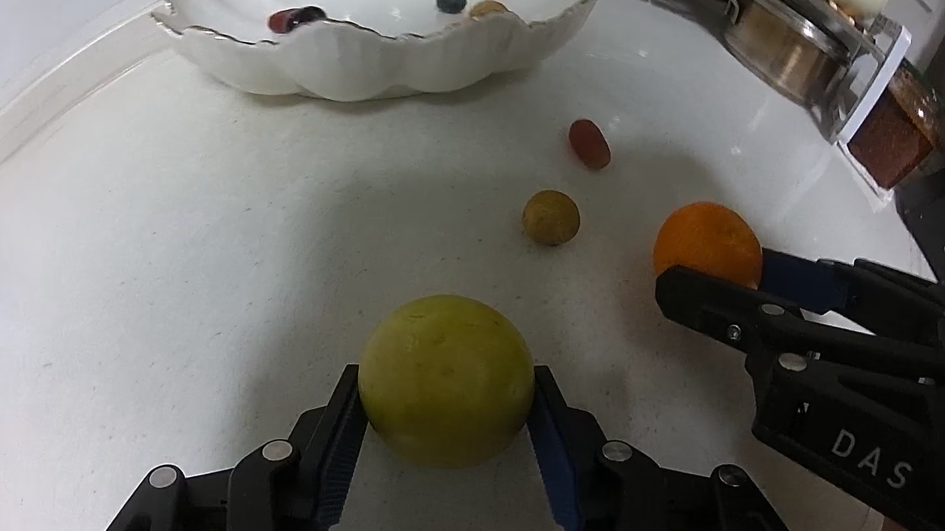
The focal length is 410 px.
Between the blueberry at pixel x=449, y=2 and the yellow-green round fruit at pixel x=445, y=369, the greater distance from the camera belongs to the blueberry.
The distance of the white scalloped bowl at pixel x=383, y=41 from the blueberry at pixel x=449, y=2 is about 6 in.
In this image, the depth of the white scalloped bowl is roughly 5 in.
